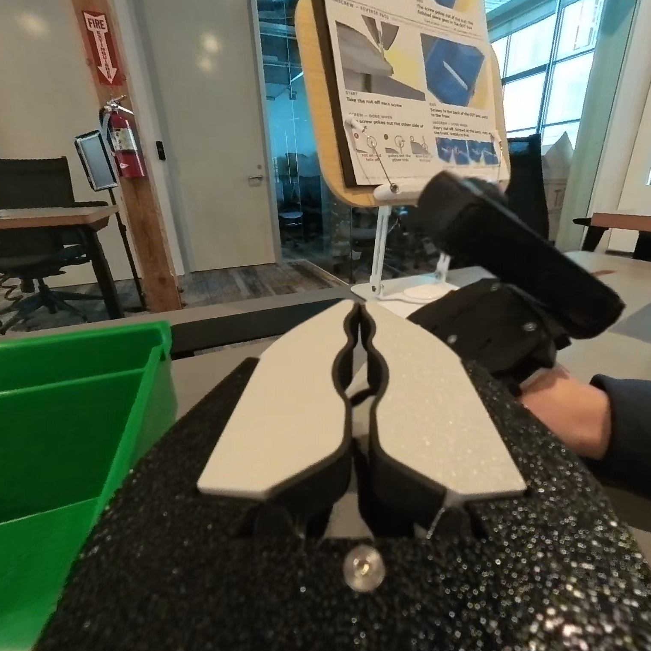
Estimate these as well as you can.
Prompt: Work out how far pixel (515,237) is from pixel (600,132). Measure in m. Just the number.
Response: 4.668

Prompt: Work out how far pixel (303,61) is from pixel (224,50). Measure in m. Just the number.
Response: 3.652

Prompt: Work out how far pixel (495,63) is from pixel (30,550). Measure in m. Just the number.
Response: 0.736

Prompt: For this image, determine the depth of pixel (515,237). Measure in m. Just the number.
Response: 0.135

